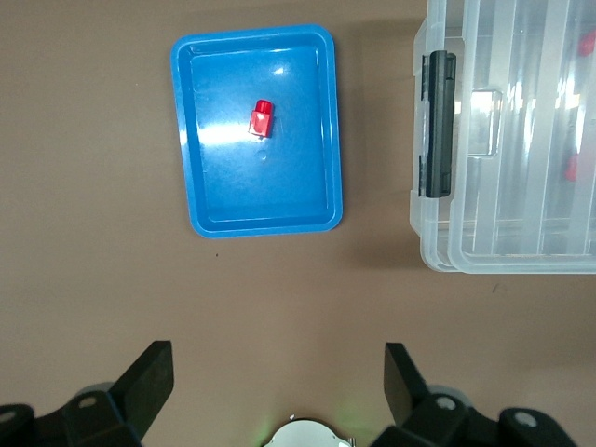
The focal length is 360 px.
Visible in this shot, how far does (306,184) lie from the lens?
2.092 feet

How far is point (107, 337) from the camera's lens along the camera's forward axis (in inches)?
27.64

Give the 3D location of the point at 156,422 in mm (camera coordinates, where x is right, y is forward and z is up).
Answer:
(-297, 738, -402)

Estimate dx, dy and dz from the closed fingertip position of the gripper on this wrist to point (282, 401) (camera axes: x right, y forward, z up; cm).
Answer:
(-2.6, 55.8, -28.8)

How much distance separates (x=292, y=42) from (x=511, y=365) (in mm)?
718

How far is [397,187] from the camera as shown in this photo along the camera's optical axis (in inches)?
25.01

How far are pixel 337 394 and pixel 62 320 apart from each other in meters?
0.558

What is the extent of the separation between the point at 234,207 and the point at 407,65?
1.246 feet

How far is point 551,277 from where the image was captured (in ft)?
2.172

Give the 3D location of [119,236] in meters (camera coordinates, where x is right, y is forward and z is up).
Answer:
(-0.334, 0.661, -0.016)

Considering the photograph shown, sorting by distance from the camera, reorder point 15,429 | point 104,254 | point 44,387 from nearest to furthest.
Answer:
point 15,429, point 104,254, point 44,387

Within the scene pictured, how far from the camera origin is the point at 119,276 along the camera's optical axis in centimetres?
67.7

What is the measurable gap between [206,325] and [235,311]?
0.064m

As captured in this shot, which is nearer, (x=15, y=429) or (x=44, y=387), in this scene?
(x=15, y=429)

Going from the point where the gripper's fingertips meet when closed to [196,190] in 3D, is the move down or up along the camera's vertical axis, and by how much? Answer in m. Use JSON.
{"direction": "up", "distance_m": 0.126}

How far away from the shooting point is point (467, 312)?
678 millimetres

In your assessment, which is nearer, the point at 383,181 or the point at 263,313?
the point at 383,181

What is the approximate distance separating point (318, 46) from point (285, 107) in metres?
0.109

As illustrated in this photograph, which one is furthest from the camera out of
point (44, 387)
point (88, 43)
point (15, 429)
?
point (44, 387)

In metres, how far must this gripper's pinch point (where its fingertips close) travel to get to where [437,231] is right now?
0.375

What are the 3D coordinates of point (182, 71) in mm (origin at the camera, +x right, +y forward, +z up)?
(-193, 586, 255)

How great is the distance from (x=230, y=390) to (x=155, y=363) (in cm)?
65.4

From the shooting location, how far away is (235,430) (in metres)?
0.738

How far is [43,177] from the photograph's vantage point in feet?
2.108

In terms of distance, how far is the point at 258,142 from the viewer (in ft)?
2.049

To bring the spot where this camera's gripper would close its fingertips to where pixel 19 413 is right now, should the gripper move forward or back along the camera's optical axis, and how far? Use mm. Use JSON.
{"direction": "back", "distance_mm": 64}

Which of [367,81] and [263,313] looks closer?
[367,81]
